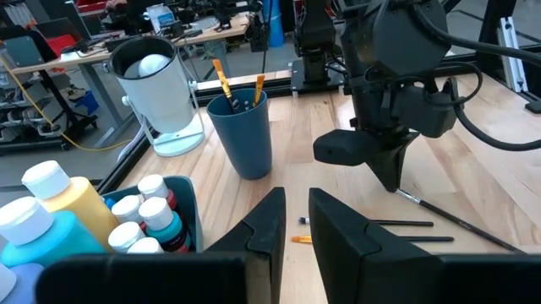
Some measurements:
what correction lines the end effector up with the white cap @ x=27, y=220? horizontal and vertical
[A] right 18.1 centimeters, down 5.2 centimeters [B] right 18.1 centimeters, up 5.2 centimeters [C] left 18.1 centimeters, down 5.2 centimeters [D] left 18.1 centimeters, up 5.2 centimeters
C
Would a 4.1 centimeters advance of the TCP along its approach vector fall short of the white cap @ x=27, y=220?
[A] Yes [B] No
A
